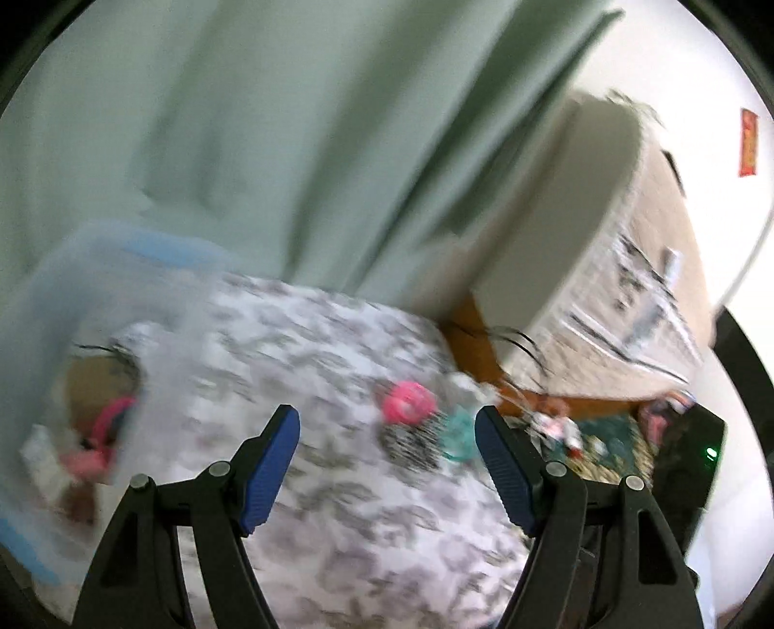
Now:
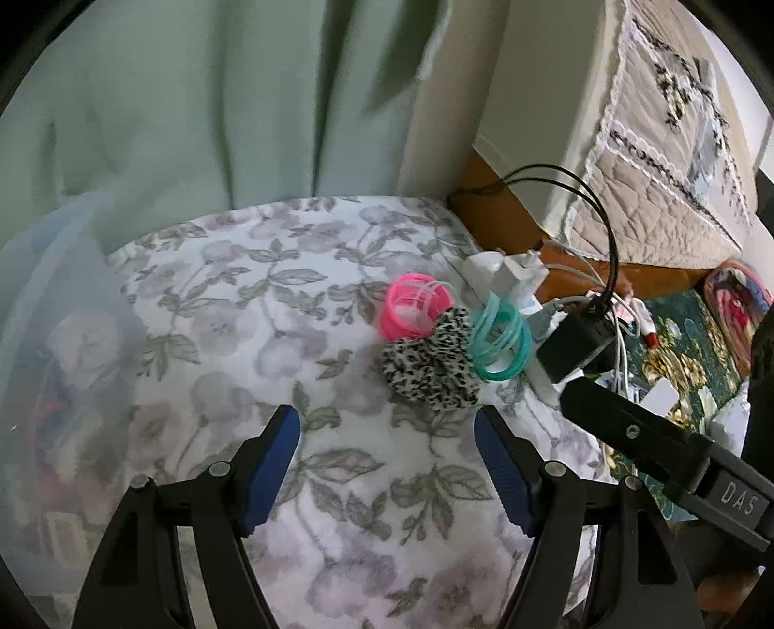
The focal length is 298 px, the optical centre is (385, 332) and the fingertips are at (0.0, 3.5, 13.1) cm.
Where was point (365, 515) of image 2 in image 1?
[363, 525]
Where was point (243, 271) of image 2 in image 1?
[291, 340]
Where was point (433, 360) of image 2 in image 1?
[417, 439]
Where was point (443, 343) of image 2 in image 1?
[425, 430]
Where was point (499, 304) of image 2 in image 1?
[463, 413]
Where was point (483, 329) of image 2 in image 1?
[450, 427]
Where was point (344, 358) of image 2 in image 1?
[359, 426]
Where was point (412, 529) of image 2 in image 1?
[390, 539]
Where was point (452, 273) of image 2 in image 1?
[435, 384]
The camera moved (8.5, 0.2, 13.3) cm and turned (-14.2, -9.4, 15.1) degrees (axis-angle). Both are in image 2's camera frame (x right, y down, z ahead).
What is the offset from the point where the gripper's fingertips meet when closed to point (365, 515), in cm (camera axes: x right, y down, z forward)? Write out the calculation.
In image 1: (363, 525)
Lens distortion: too large to triangulate
Depth by eye ≈ 18.3 cm
Right of the camera ≈ -1.4 cm
Down from the camera ≈ 13.0 cm
From the fingertips = (right, down, depth) - fingertips = (-1.4, 13.0, 18.3) - (0.0, 3.5, 13.1) = (-1.4, 9.5, 5.2) cm
If I closed now, would that point be between the fingertips? no
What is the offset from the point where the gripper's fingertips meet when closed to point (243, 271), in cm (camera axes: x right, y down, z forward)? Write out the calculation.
In image 1: (291, 340)
Lens distortion: too large to triangulate
Depth by eye ≈ 30.1 cm
Right of the camera ≈ -15.9 cm
Down from the camera ≈ -6.9 cm
From the fingertips = (right, down, depth) - fingertips = (-15.9, -6.9, 30.1) - (0.0, 3.5, 13.1) = (-15.9, -10.4, 17.0) cm
If I closed now, would that point be between the fingertips? no
